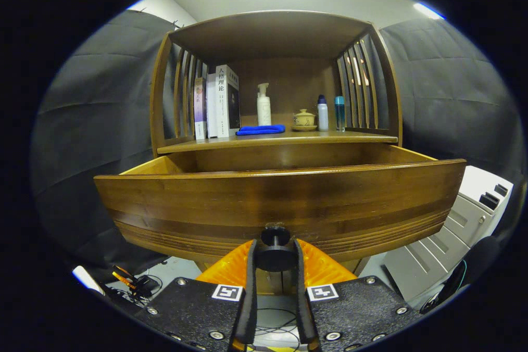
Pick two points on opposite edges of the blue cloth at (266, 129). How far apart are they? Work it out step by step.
Physical size: about 14.6 cm
Edge pixels: (236, 131), (285, 128)
Size in the image = sqrt((285 - 236)^2 + (131 - 128)^2) = 49 px
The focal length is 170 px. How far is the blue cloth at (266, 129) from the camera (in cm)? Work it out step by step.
Depth = focal length * physical size / size in the image = 170 * 14.6 / 49 = 50.7 cm
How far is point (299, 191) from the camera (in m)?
0.137
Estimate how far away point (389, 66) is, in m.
0.239
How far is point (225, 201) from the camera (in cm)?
14.1
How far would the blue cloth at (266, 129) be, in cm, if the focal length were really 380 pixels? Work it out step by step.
Depth = focal length * physical size / size in the image = 380 * 14.6 / 49 = 113.2 cm
